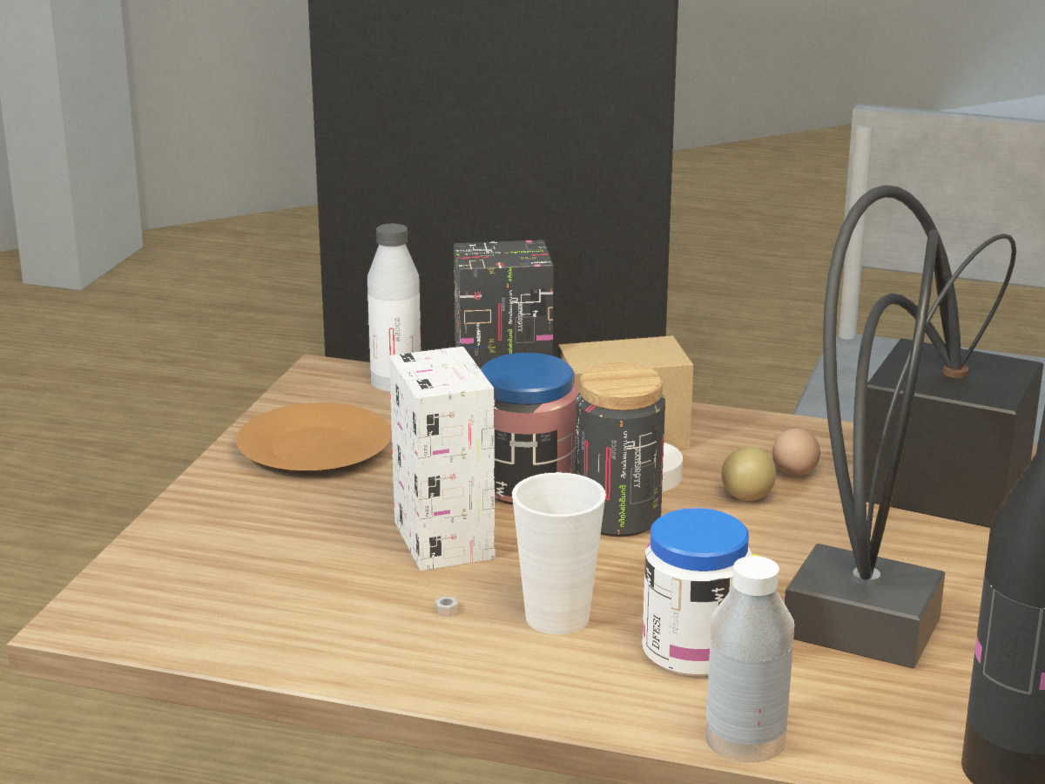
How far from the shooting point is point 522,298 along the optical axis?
1.64m

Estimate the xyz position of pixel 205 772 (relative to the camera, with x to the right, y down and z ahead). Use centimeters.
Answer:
(-46.8, 56.2, 267.7)

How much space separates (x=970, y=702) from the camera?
1.21m

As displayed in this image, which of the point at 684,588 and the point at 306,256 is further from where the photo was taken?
the point at 306,256

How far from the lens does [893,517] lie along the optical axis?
156.1 centimetres

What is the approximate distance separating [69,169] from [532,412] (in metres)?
3.03

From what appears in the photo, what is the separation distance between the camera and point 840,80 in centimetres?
569.0

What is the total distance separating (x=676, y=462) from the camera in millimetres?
1612

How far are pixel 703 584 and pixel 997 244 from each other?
5.648 ft

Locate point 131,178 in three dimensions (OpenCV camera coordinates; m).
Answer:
(-0.996, -0.545, 4.617)

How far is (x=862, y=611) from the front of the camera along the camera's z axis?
4.415ft

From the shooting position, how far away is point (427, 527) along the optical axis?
4.794ft

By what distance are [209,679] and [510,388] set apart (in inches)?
14.43

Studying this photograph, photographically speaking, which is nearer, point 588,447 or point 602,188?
point 588,447

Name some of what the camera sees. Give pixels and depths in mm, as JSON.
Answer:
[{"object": "bottle", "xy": [392, 302], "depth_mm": 1756}]

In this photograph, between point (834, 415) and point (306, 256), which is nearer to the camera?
point (834, 415)

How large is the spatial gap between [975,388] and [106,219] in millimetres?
3332

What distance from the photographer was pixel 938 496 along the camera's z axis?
1552mm
